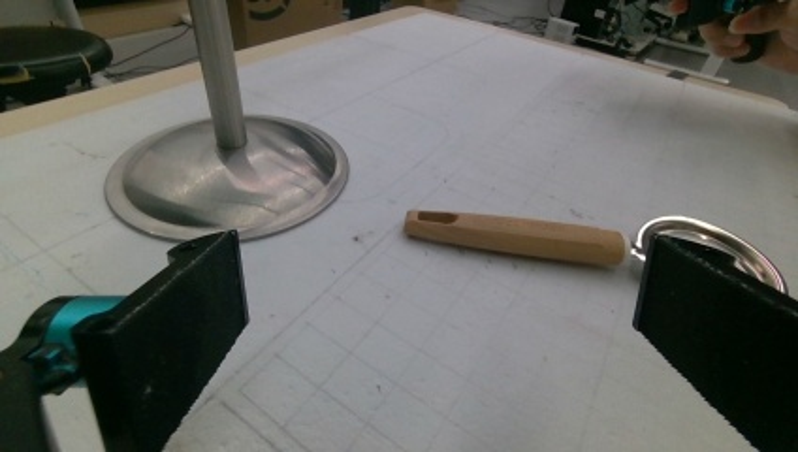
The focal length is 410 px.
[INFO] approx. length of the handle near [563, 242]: 5 in
